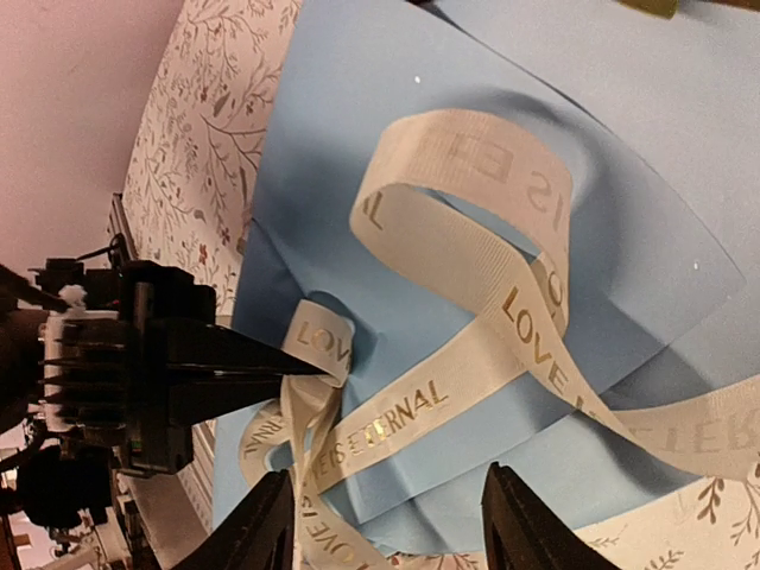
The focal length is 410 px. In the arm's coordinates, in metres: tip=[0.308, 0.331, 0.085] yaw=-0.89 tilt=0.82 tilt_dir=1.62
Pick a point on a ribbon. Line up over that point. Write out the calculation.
Ribbon: at (499, 344)
Going straight down, the gripper lands at: (515, 410)
Offset right in the image ≈ 0.006 m (as if seen from straight overhead; perspective puts the point's pixel left of the landing spot)
Offset up in the image ≈ 0.031 m
Image right, in the arm's axes = (cos(yaw), sin(yaw)) = (cos(-0.89), sin(-0.89)) = (0.629, -0.777)
Image up, in the arm's axes = (-sin(yaw), cos(yaw)) = (0.777, 0.629)
Move = offset right × image right + offset up × image up = 0.006 × (0.629, -0.777) + 0.031 × (0.777, 0.629) = (0.028, 0.015) m
New position = tip + move = (0.308, 0.331) + (0.028, 0.015) = (0.336, 0.346) m
Length of the move = √(0.028² + 0.015²) = 0.032 m
Lined up before moving (within 0.02 m)? 0.032 ≥ 0.02, so no
